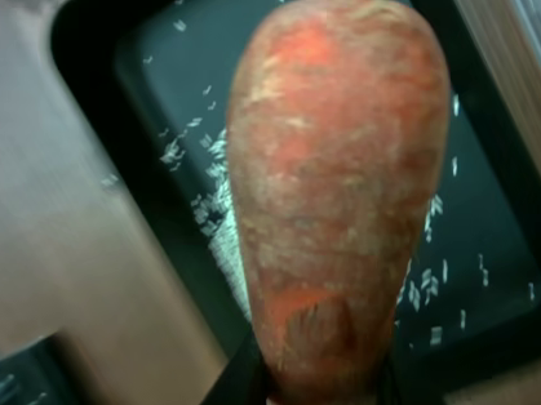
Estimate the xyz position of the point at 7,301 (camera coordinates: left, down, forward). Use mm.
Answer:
(179, 68, 312)

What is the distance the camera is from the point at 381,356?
0.244 feet

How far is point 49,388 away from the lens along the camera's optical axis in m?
0.302

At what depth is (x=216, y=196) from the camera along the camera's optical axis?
0.852ft

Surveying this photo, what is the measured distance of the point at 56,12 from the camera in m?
0.264

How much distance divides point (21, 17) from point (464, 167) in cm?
27.7

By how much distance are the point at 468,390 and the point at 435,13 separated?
220mm

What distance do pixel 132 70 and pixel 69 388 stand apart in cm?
21.6

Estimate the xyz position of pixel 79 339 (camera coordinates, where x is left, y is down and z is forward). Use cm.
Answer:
(12.8, 9.3, 30.4)

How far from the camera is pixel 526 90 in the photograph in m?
0.206

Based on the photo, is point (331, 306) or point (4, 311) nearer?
point (331, 306)

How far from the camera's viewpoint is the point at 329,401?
0.246 ft

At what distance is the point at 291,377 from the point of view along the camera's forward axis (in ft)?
0.243

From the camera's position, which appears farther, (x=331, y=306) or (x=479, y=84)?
(x=479, y=84)

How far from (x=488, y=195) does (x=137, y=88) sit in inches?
8.40

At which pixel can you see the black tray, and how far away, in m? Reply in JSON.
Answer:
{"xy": [107, 44], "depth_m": 0.260}

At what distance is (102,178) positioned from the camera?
277mm
